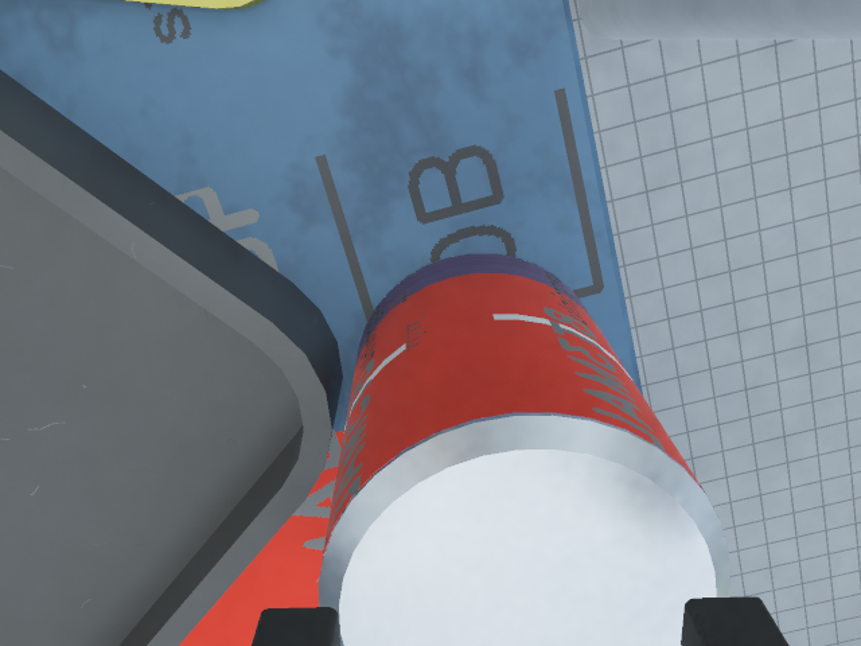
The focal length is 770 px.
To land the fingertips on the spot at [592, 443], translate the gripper 1.4 centimeters to the right, 2.3 centimeters up and 1.5 centimeters forward.
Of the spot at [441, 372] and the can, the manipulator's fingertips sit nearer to the can.
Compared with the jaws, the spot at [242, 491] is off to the left.
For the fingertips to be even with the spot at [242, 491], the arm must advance 11.9 centimeters.
